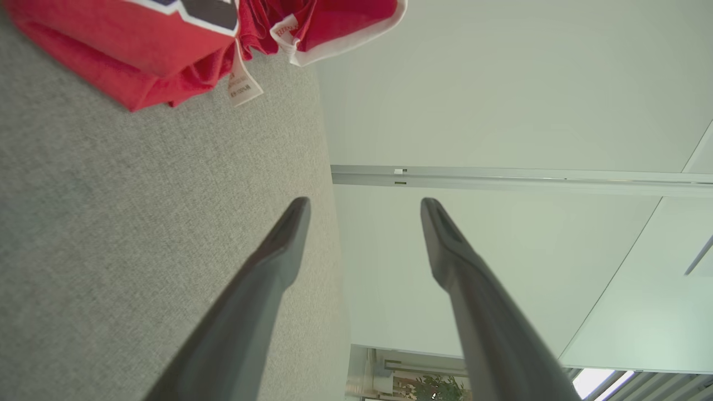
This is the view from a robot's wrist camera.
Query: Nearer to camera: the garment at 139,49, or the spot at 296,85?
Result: The garment at 139,49.
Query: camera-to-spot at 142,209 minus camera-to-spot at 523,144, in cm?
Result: -55.6 centimetres.
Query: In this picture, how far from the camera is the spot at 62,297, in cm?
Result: 10.0 centimetres.
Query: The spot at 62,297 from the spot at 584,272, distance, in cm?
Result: 117.8 centimetres.
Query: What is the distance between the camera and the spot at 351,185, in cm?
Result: 84.5 centimetres.
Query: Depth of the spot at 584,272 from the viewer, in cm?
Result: 86.6 centimetres.
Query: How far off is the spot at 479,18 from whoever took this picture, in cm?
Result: 56.0 centimetres.
